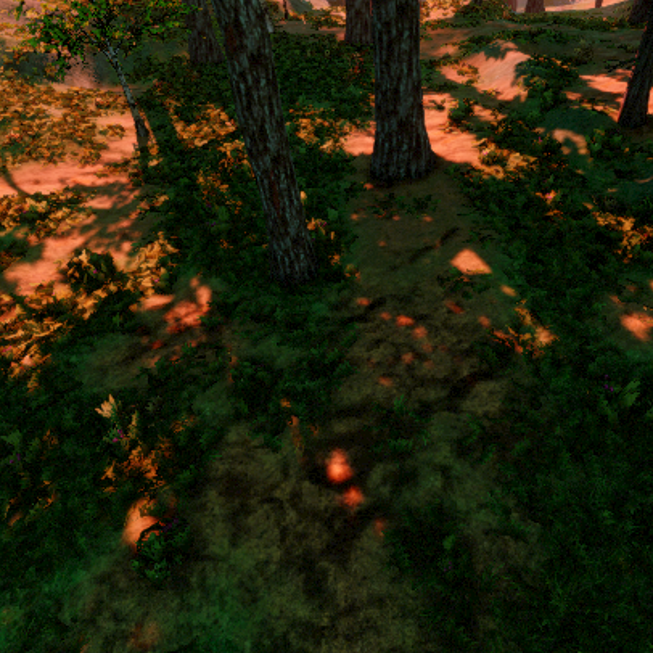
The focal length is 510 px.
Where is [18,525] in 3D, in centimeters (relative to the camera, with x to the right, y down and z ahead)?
(-328, 208, 607)

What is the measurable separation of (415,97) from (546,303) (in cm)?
516

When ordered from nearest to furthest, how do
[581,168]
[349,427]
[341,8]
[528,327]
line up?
[349,427]
[528,327]
[581,168]
[341,8]

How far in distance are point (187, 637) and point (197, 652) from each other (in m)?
0.19

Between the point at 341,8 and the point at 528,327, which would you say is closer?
the point at 528,327

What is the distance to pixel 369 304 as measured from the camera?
26.3 ft

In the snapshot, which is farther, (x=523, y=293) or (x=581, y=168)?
(x=581, y=168)

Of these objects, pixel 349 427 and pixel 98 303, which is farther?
pixel 98 303

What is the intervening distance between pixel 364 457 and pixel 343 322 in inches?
92.7

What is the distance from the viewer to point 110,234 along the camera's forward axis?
426 inches

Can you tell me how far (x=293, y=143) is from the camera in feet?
43.7

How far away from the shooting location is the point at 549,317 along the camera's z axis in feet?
22.6

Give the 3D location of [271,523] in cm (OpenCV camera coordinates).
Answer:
(-55, 200, 568)

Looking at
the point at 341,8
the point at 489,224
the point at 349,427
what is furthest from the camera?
the point at 341,8

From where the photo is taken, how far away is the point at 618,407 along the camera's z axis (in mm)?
5681

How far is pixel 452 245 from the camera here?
28.2 feet

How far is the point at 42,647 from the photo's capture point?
5.20 meters

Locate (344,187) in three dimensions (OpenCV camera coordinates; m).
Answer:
(0.43, -3.11, 11.07)

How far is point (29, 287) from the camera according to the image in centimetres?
962

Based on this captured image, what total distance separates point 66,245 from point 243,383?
5906 millimetres

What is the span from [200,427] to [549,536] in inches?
162

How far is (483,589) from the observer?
15.5ft

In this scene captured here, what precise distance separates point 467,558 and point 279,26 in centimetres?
2696
